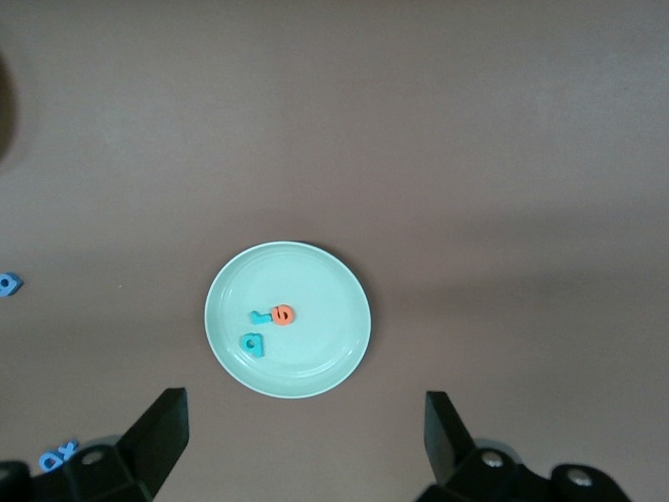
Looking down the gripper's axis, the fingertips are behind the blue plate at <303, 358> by 33.6 cm.
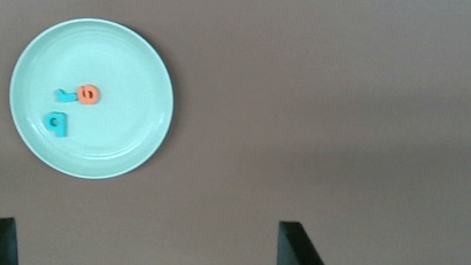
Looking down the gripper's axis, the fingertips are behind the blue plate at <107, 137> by 39.6 cm.
